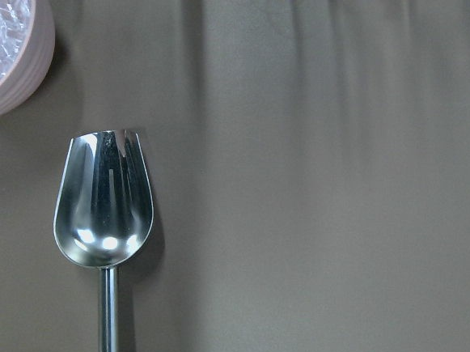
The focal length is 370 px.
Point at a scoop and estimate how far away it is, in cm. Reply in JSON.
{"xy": [103, 218], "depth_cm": 37.5}
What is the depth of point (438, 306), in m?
0.39
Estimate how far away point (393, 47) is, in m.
0.41
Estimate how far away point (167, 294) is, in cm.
39.6
